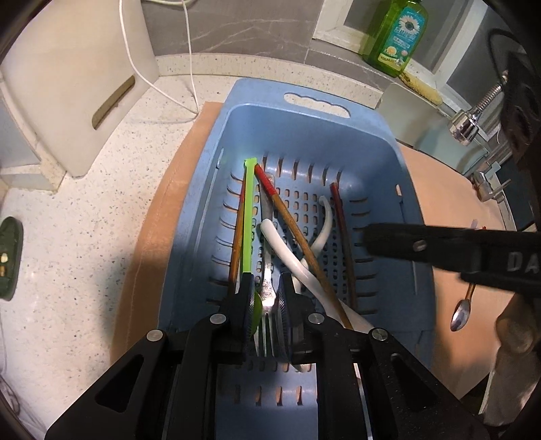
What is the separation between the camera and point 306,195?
22.2 centimetres

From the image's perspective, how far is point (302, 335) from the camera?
7.3 cm

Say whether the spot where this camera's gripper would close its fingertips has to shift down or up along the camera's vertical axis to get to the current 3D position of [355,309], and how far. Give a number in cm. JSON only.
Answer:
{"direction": "down", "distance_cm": 4.5}

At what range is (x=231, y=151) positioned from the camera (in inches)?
7.32

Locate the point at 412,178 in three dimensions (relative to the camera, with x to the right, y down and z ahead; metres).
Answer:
(0.212, -0.068, 0.245)

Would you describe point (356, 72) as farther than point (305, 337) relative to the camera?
Yes

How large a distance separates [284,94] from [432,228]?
18.9 cm

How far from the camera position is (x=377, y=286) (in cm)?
17.3

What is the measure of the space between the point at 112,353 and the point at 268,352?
0.147 metres

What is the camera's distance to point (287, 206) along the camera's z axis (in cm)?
21.2

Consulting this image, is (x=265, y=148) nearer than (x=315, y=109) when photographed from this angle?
No

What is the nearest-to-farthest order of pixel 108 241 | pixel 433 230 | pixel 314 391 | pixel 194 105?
pixel 433 230, pixel 314 391, pixel 108 241, pixel 194 105

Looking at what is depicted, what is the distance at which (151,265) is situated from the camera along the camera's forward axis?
166mm

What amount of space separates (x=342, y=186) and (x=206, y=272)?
17.9 cm

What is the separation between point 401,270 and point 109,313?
0.878ft

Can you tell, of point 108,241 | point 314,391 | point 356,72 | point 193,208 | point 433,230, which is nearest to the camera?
point 433,230

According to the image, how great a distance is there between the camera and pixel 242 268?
0.173m

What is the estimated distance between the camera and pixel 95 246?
16.4 cm

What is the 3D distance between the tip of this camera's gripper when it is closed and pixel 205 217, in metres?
0.058

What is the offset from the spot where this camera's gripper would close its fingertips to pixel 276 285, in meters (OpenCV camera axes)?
(0.008, 0.018, 0.044)

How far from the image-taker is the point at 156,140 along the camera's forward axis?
23.2 cm

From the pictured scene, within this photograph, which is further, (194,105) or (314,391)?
(194,105)

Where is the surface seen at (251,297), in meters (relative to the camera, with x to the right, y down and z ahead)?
(-0.008, 0.036, 0.099)

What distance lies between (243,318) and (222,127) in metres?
0.138

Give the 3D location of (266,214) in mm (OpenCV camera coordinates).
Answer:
(0, -10, 202)

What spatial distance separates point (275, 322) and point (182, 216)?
0.114m

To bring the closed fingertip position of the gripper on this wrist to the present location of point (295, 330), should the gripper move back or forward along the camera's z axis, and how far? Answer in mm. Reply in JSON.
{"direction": "back", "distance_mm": 55}
